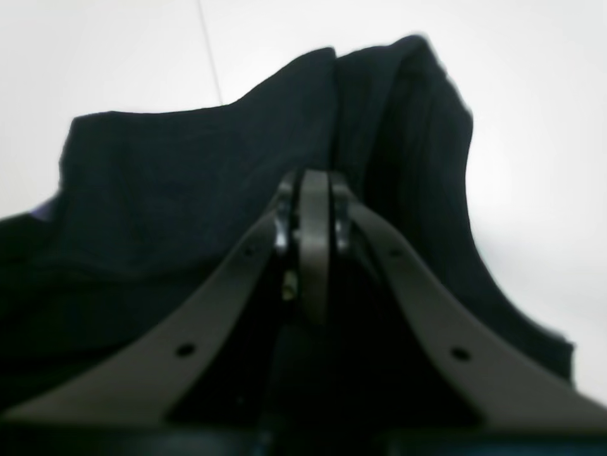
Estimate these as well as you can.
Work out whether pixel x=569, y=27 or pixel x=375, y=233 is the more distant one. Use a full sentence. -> In terms of distance to the camera, between pixel x=569, y=27 and pixel x=375, y=233 the larger belongs to pixel x=569, y=27.
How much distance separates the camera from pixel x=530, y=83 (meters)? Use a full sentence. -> Looking through the camera, pixel x=530, y=83 is about 0.179 m away.
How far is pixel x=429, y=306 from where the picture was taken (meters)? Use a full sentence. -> The distance from the camera to pixel x=429, y=306 comes out to 0.067 m.
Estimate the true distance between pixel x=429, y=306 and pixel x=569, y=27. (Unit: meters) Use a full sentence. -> Going straight from pixel x=429, y=306 to pixel x=569, y=27 covers 0.199 m.
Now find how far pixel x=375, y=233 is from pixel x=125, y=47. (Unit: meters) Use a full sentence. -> From pixel x=125, y=47 to pixel x=375, y=233 it is 0.231 m.
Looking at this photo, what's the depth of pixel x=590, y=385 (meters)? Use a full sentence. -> The range from the camera to pixel x=590, y=385 is 0.174 m.
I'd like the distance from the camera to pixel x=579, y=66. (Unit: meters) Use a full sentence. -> The camera sees pixel x=579, y=66 at a depth of 0.173 m.
